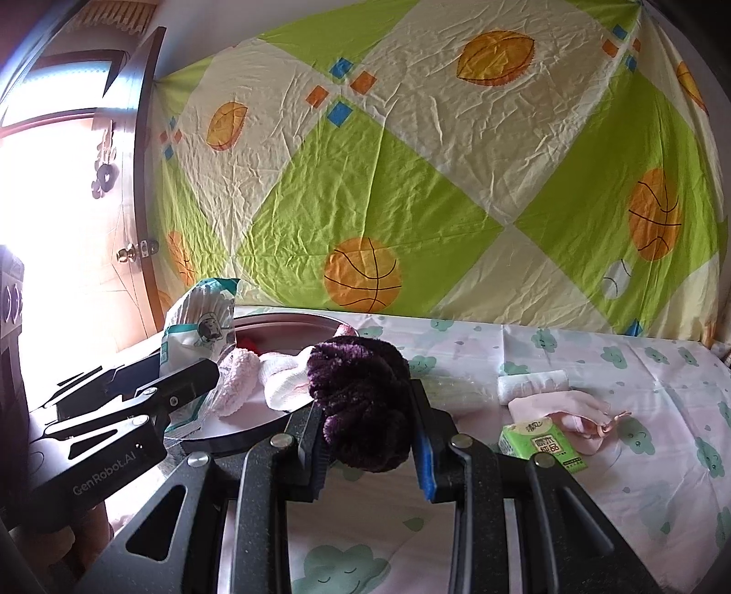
**Question:** Does the width of the dark purple fuzzy scrunchie exceed 5 centimetres? Write 1 for yes and 0 for no.
**Answer:** 0

**Question:** From the camera's point of view, which is nearer: the pink drawstring pouch or the white rolled bandage?
**Answer:** The pink drawstring pouch.

**Question:** distance camera the dark purple fuzzy scrunchie
**Answer:** About 8.7 centimetres.

